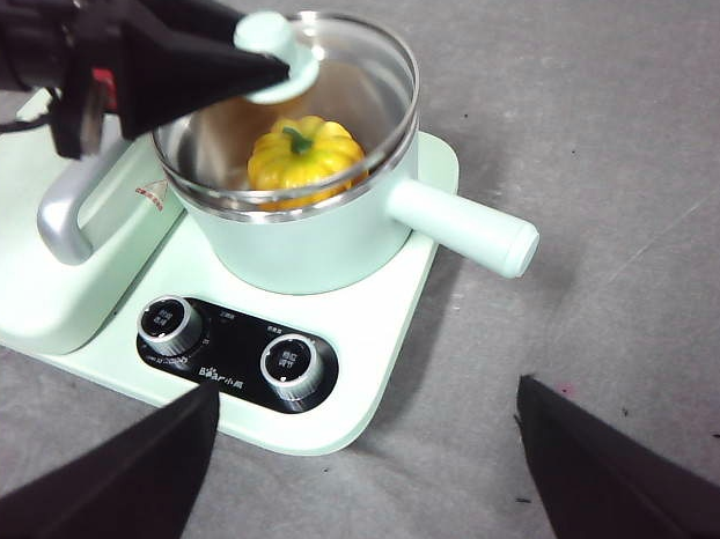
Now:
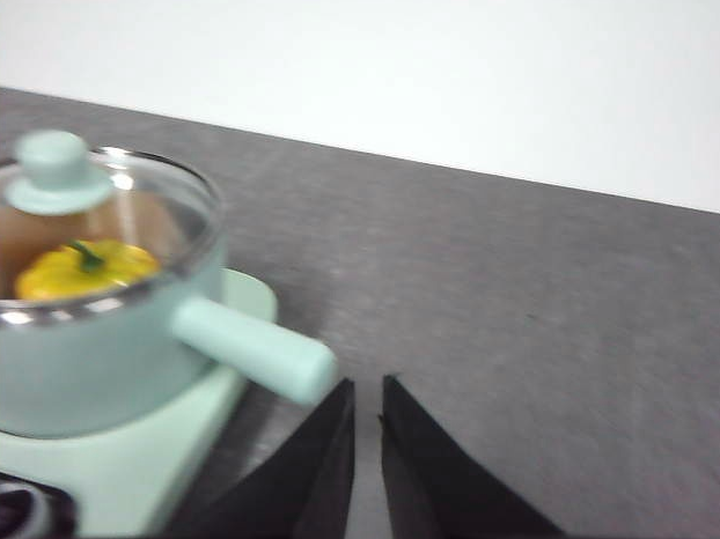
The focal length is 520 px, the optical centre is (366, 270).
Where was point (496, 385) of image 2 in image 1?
[686, 234]
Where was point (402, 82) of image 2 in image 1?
out of view
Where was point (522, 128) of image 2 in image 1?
out of view
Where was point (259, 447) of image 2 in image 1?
[455, 296]
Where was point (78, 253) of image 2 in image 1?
[290, 137]
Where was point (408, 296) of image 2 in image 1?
[589, 138]
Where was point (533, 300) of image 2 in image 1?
out of view
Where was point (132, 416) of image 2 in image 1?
[357, 278]
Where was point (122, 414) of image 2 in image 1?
[350, 277]
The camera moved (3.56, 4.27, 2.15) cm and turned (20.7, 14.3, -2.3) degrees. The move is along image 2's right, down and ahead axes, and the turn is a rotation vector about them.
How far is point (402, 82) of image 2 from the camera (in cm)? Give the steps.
Match in image 1: out of view, so can't triangulate
Depth by eye ≈ 68.3 cm
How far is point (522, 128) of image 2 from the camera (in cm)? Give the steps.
Match in image 1: out of view, so can't triangulate
Depth by eye ≈ 68.2 cm
